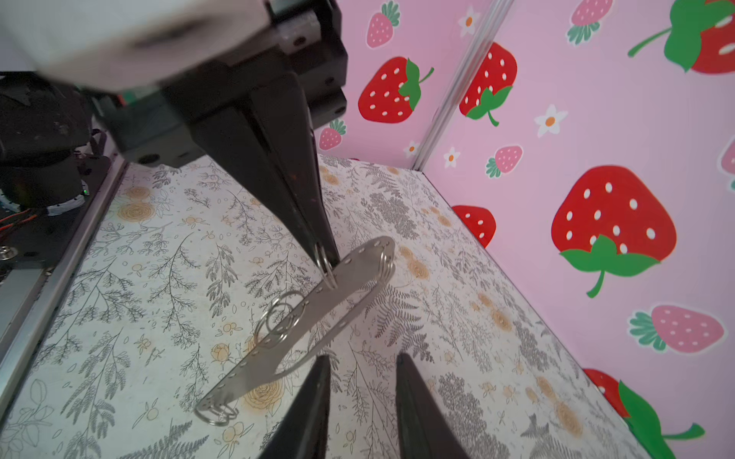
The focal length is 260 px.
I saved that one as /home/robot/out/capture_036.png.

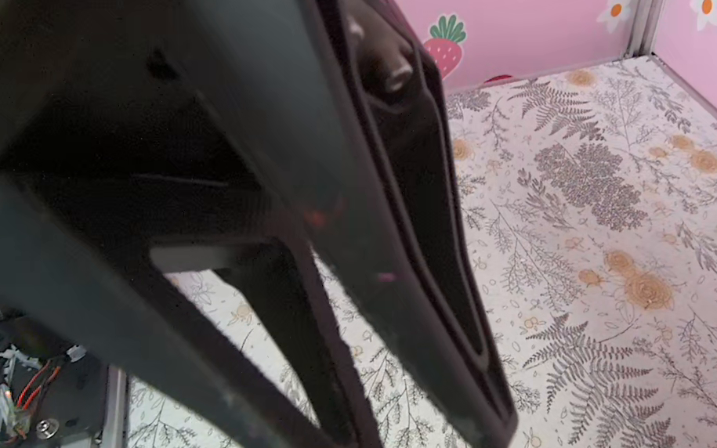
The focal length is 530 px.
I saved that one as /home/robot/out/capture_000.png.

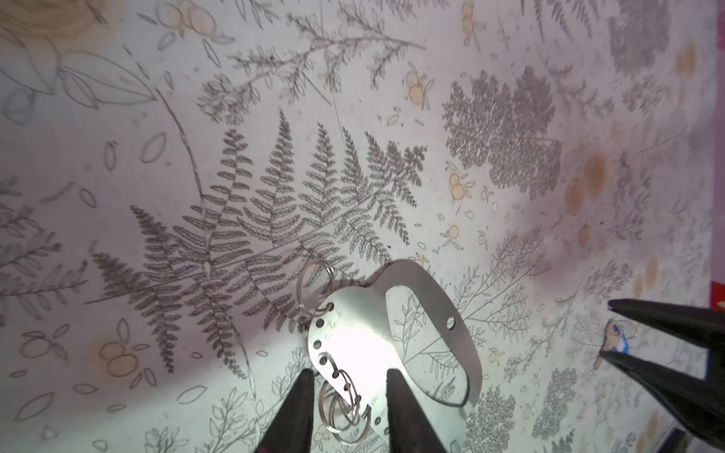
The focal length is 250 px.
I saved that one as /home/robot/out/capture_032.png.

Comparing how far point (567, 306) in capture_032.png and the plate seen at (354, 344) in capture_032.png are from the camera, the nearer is the plate seen at (354, 344) in capture_032.png.
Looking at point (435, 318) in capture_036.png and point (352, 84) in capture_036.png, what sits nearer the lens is point (435, 318) in capture_036.png.
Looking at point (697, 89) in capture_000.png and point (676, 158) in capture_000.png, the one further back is point (697, 89) in capture_000.png.
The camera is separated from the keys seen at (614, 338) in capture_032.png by 11 inches.
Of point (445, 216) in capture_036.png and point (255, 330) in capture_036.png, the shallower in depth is point (255, 330) in capture_036.png.
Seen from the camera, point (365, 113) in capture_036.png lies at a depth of 29 inches.
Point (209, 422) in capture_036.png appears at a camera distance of 9 inches.
